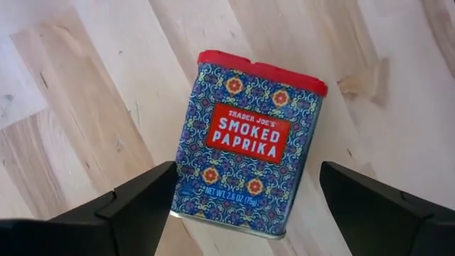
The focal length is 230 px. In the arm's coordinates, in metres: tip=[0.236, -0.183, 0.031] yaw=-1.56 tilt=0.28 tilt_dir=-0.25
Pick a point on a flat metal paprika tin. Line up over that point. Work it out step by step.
Flat metal paprika tin: pixel (249, 142)
Spot straight below the gripper: (250, 170)
Error right in the image ~ -0.001 m
Error up in the image ~ 0.013 m
Image right, in the arm's axes = (cos(yaw), sin(yaw)) = (cos(-1.56), sin(-1.56)) = (0.011, -1.000)
Image up, in the arm's axes = (-sin(yaw), cos(yaw)) = (1.000, 0.011)
Move = error right * image right + error up * image up = -0.001 * (0.011, -1.000) + 0.013 * (1.000, 0.011) = (0.013, 0.001) m
Goal = tip + move = (0.236, -0.183) + (0.013, 0.001) = (0.249, -0.182) m
Distance to move = sqrt(0.013**2 + 0.001**2) = 0.013 m
Already lined up (within 0.02 m)? 0.013 < 0.02, so yes
